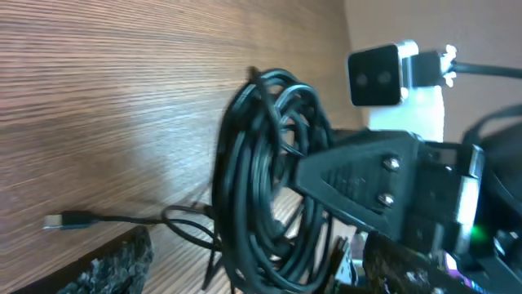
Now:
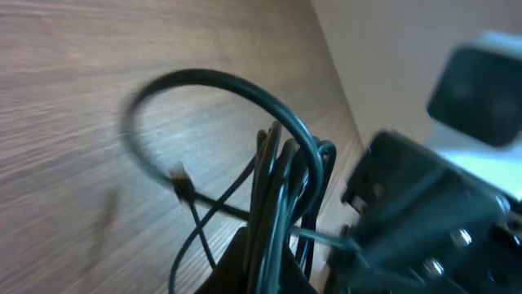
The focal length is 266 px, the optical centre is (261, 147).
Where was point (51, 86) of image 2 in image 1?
[69, 38]
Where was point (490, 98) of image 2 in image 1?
moved
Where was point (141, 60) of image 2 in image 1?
[168, 29]
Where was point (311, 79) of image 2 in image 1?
[332, 84]
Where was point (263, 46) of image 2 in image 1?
[291, 40]
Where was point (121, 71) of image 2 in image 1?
[145, 36]
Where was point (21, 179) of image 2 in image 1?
[20, 133]
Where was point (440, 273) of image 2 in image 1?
moved
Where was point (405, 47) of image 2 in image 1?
hidden
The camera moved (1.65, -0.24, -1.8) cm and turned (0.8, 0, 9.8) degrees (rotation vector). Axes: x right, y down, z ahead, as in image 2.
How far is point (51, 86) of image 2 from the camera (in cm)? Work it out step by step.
In image 1: (69, 38)
Lens distortion: small
With the camera's turn undone = (69, 38) rotated by (-0.8, 0, -9.8) degrees = (55, 76)
Parallax in y = 76 - 86 = -10 px
Pixels from centre = 76 - 147 = -71 px
Depth = (focal length * move down - pixels from centre * move ahead) / parallax = (266 * (-0.24) - (-71) * (-1.8)) / (-10) = (-63.84 - 127.8) / (-10) = -191.64 / (-10) = 19.2 cm
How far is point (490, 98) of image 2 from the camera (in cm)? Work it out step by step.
In image 1: it moved, so can't triangulate
Depth by eye ≈ 12.2 cm
